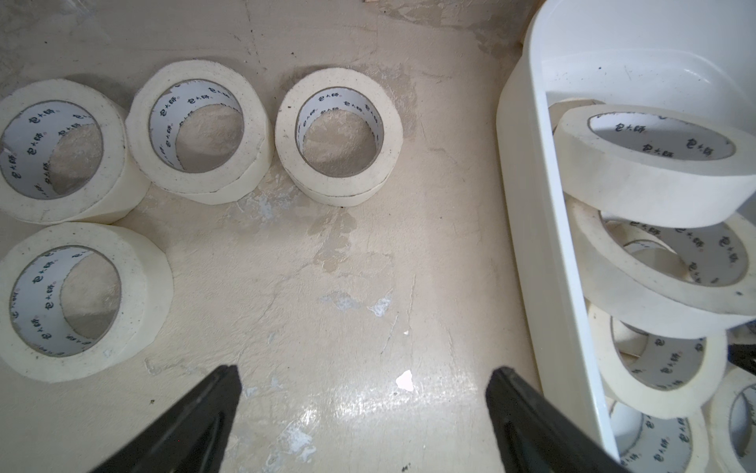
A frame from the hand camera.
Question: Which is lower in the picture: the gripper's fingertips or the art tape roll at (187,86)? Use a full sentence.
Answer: In the picture, the gripper's fingertips appear lower than the art tape roll at (187,86).

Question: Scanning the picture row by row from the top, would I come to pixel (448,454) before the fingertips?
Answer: Nope.

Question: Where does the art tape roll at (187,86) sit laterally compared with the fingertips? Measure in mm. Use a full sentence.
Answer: Measured left/right from the fingertips, the art tape roll at (187,86) sits 158mm to the left.

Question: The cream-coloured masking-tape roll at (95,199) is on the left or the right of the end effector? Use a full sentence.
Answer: In the photo, the cream-coloured masking-tape roll at (95,199) is found to the left of the gripper.

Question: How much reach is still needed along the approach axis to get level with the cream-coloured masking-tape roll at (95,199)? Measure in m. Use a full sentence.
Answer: The fingertips would come level with the cream-coloured masking-tape roll at (95,199) after a forward move of 0.140m.

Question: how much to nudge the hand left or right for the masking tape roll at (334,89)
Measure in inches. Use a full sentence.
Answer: The left/right displacement of the masking tape roll at (334,89) relative to the tool tip is 1.1in to the left.

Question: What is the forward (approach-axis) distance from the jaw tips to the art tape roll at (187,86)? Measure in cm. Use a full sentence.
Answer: The forward distance from the fingertips along the gripper's pointing direction to the art tape roll at (187,86) is 20.0cm.

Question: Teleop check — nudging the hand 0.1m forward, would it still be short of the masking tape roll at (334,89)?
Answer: yep

